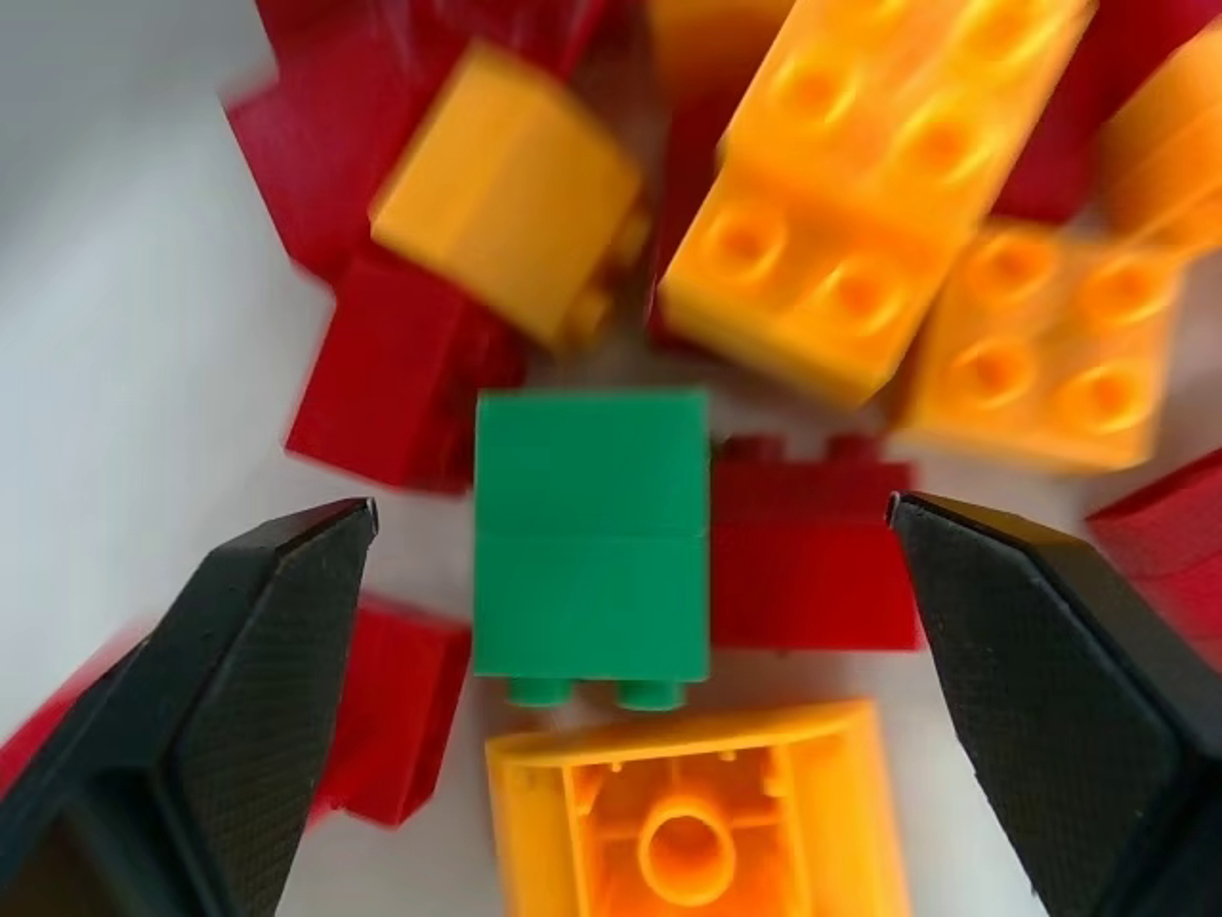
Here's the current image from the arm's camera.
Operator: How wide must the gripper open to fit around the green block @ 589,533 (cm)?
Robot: about 3.1 cm
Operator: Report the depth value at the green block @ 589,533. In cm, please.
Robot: about 9.8 cm
